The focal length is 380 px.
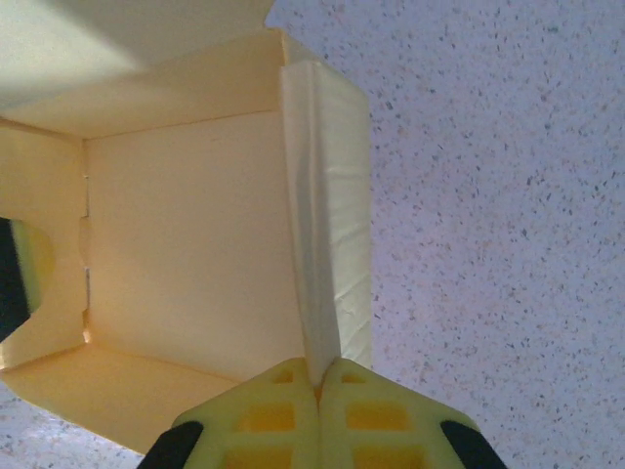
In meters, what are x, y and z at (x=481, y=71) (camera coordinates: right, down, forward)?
(0.101, -0.100, 0.228)

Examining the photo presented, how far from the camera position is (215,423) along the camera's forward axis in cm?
6.4

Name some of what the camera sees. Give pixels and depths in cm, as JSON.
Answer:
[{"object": "box", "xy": [187, 245], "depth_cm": 13.0}]

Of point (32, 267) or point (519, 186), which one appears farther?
point (519, 186)

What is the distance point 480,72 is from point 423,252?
0.114 meters

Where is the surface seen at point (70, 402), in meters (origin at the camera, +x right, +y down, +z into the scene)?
(-0.078, 0.052, 0.121)

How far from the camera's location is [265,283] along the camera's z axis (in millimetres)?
118

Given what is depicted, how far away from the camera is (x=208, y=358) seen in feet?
0.423

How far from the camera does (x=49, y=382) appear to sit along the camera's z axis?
0.131m

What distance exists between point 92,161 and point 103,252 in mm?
36

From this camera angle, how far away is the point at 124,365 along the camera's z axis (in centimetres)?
13.8

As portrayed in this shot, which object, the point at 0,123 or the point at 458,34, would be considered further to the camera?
the point at 458,34

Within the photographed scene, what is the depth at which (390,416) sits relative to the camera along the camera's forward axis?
0.236 feet

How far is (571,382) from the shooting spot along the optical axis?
0.770 ft

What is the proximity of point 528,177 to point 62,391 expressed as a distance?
25.6 cm

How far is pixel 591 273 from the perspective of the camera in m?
0.238

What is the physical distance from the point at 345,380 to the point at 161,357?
85 mm
